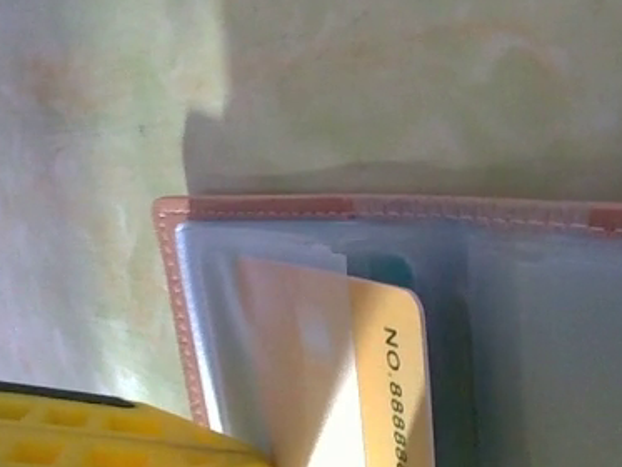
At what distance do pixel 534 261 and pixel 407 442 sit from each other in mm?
30

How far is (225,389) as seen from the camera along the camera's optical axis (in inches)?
5.37

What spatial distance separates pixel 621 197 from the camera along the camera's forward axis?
0.239ft

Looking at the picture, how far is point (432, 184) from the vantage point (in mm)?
94

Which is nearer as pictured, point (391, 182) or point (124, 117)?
point (391, 182)

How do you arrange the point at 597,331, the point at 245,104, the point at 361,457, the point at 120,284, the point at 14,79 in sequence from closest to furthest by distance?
the point at 597,331 < the point at 361,457 < the point at 245,104 < the point at 120,284 < the point at 14,79

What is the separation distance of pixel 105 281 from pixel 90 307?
19mm

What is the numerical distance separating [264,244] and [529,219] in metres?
0.048

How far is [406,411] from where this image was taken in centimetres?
8.5

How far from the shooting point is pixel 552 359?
79 millimetres

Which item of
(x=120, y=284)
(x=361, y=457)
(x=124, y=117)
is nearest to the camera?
(x=361, y=457)

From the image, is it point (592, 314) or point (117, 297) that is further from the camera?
point (117, 297)

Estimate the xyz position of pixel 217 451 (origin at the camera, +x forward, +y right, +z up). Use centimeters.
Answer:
(12.2, -1.7, -4.1)

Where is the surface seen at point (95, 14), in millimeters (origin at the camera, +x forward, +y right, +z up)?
(161, -48, 49)

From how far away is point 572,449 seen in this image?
0.080 metres

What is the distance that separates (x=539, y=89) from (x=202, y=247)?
7.5 cm

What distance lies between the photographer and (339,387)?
0.327 ft

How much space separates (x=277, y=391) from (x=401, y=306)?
0.044 metres

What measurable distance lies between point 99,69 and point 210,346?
7.4 cm

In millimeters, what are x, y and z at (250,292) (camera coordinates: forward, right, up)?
(121, -11, -11)

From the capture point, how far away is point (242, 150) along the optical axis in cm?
12.9

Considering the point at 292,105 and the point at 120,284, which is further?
the point at 120,284

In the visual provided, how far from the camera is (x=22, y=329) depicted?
0.871ft
